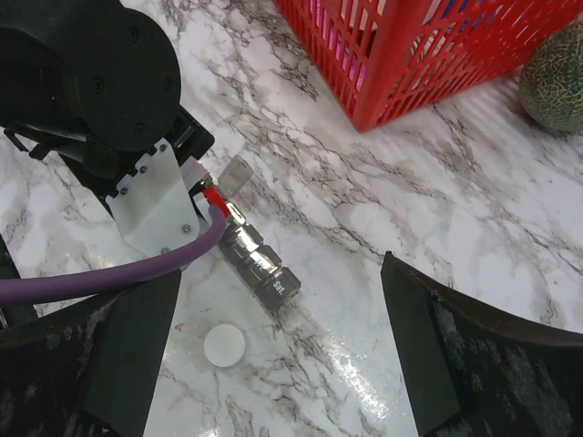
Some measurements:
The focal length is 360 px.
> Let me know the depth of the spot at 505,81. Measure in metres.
about 0.459 metres
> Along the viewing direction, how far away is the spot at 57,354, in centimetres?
about 7.3 centimetres
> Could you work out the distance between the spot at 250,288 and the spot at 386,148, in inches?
about 8.8 inches
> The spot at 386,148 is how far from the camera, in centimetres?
about 42.0 centimetres
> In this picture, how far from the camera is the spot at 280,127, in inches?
about 16.7 inches
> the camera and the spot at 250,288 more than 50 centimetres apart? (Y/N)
N
